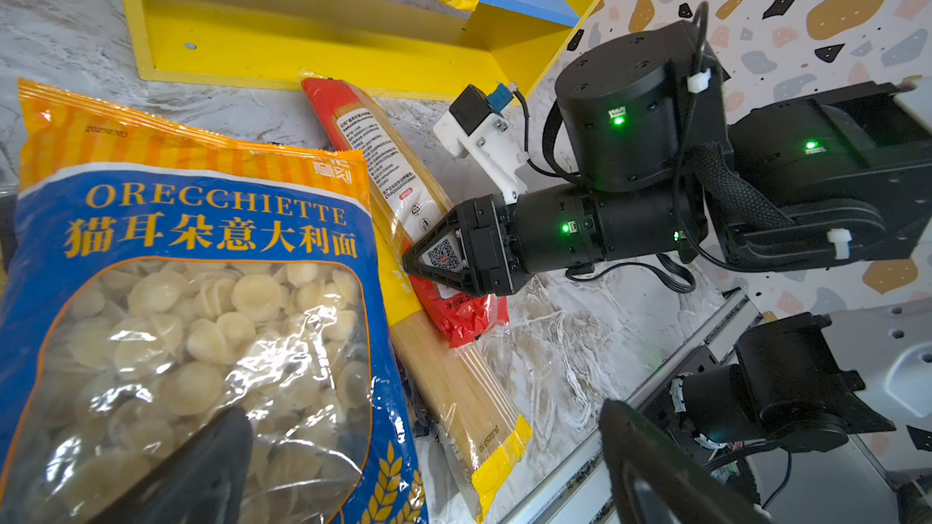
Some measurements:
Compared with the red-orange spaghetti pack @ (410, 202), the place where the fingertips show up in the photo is lower.
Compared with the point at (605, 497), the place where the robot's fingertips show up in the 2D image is higher.
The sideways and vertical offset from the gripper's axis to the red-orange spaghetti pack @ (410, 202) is 11 mm to the left and 33 mm down.
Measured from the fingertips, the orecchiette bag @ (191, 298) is 121 mm away.
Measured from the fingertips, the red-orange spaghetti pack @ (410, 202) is 229 mm away.
